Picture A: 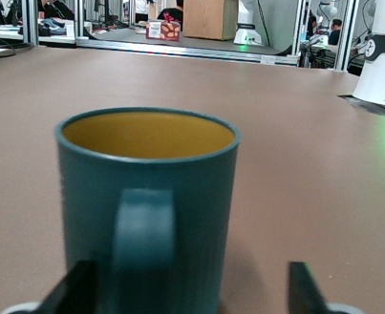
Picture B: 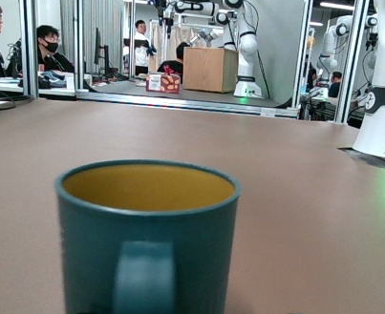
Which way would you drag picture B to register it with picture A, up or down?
up
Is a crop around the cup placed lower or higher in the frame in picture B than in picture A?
lower
